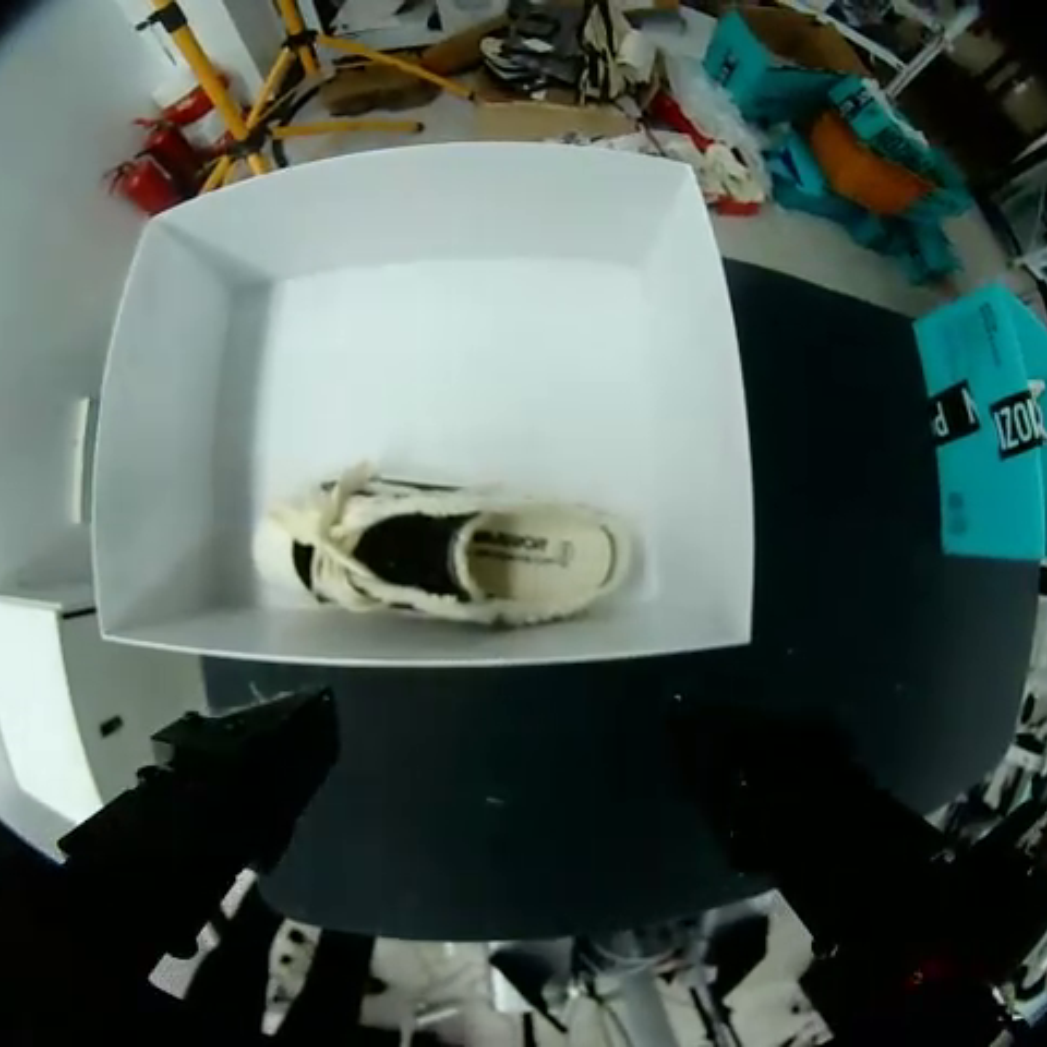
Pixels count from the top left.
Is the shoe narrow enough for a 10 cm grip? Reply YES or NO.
YES.
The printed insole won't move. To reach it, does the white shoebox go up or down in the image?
down
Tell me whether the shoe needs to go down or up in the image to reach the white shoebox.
up
